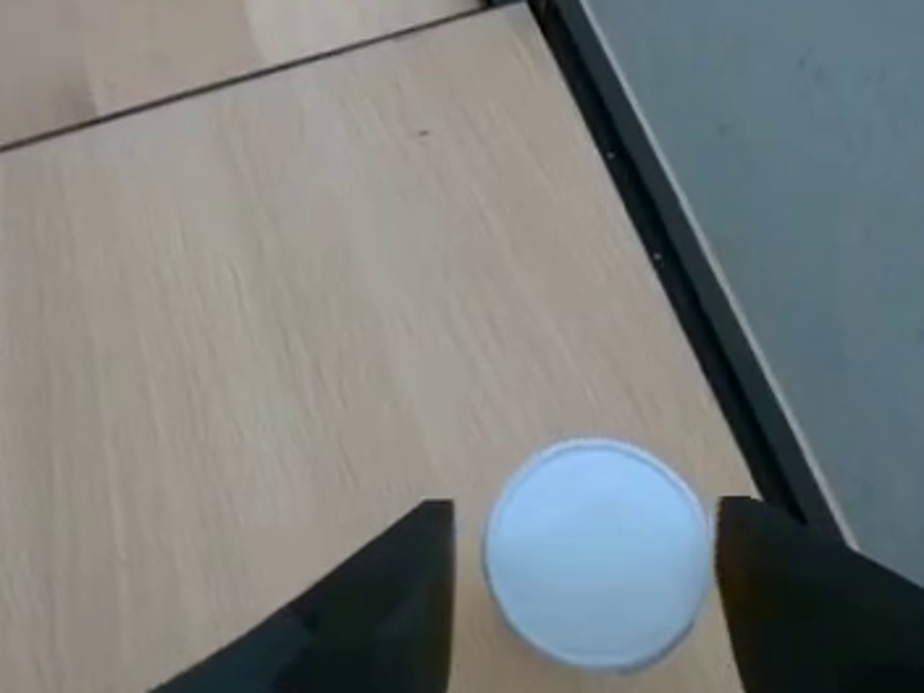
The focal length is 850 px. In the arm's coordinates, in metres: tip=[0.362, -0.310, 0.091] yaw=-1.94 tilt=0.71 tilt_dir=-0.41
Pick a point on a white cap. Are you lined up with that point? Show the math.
White cap: at (597, 555)
Spot straight below the gripper: (585, 532)
Gap right in the image ≈ -0.001 m
Gap up in the image ≈ -0.006 m
Image right, in the arm's axes = (cos(yaw), sin(yaw)) = (cos(-1.94), sin(-1.94)) = (-0.361, -0.933)
Image up, in the arm's axes = (-sin(yaw), cos(yaw)) = (0.933, -0.361)
Move = gap right * image right + gap up * image up = -0.001 * (-0.361, -0.933) + (-0.006) * (0.933, -0.361) = (-0.005, 0.003) m
New position = tip + move = (0.362, -0.310) + (-0.005, 0.003) = (0.357, -0.307) m
Distance to move = sqrt((-0.005)^2 + 0.003^2) = 0.006 m
Lined up (within 0.02 m)? 0.006 < 0.02, so yes
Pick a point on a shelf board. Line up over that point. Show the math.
Shelf board: at (185, 381)
Spot straight below the gripper: (585, 532)
Gap right in the image ≈ -0.070 m
Gap up in the image ≈ 0.036 m
Image right, in the arm's axes = (cos(yaw), sin(yaw)) = (cos(-1.94), sin(-1.94)) = (-0.361, -0.933)
Image up, in the arm's axes = (-sin(yaw), cos(yaw)) = (0.933, -0.361)
Move = gap right * image right + gap up * image up = -0.070 * (-0.361, -0.933) + 0.036 * (0.933, -0.361) = (0.059, 0.052) m
New position = tip + move = (0.362, -0.310) + (0.059, 0.052) = (0.421, -0.258) m
Distance to move = sqrt(0.059^2 + 0.052^2) = 0.079 m
Lined up before moving (within 0.02 m)? 0.079 >= 0.02, so no
